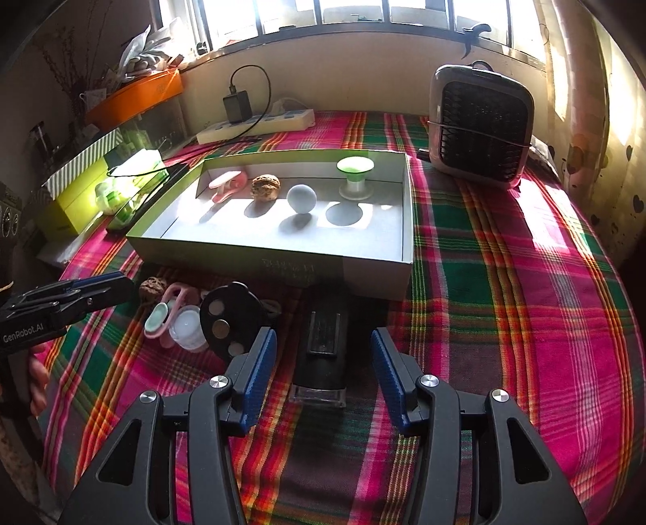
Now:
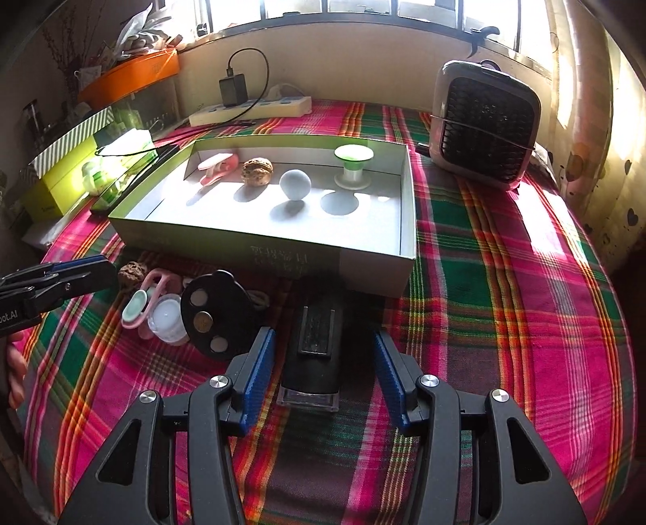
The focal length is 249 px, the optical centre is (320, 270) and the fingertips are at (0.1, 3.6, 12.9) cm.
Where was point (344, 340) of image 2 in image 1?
[350, 341]
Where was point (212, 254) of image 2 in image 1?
[226, 267]
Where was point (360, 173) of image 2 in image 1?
[363, 183]
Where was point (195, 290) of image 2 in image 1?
[212, 301]
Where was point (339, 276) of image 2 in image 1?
[344, 282]
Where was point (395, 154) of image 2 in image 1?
[395, 163]
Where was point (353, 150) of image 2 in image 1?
[355, 162]
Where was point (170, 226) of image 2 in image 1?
[185, 243]
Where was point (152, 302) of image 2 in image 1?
[172, 314]
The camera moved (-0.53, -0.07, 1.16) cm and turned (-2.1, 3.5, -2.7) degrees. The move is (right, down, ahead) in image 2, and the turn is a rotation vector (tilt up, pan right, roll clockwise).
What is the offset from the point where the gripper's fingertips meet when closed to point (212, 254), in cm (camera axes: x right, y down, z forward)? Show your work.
In image 1: (226, 267)
Lens distortion: small
Without the rotation = (226, 267) rotated by (2.1, -3.5, 2.7) degrees = (209, 253)
Disparity in x = 209 - 212 = -3 px, too small to triangulate
Estimated depth ~ 15.1 cm
Right of the camera ~ -7.1 cm
Down from the camera ~ -1.1 cm
Offset = (right, down, depth) - fingertips = (-7.1, -1.1, 15.1) - (0.1, 3.6, 12.9) = (-7.2, -4.7, 2.2) cm
Between the fingers? no
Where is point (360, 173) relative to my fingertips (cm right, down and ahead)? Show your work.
In image 1: (363, 183)
Lens distortion: small
Without the rotation = (363, 183) rotated by (2.1, -3.5, 2.7) degrees = (352, 175)
Disparity in x = 352 - 360 = -8 px, too small to triangulate
Estimated depth ~ 20.5 cm
Right of the camera ~ 3.5 cm
Down from the camera ~ -8.6 cm
Offset = (right, down, depth) - fingertips = (3.5, -8.6, 20.5) - (0.1, 3.6, 12.9) = (3.4, -12.2, 7.6) cm
Between the fingers? no
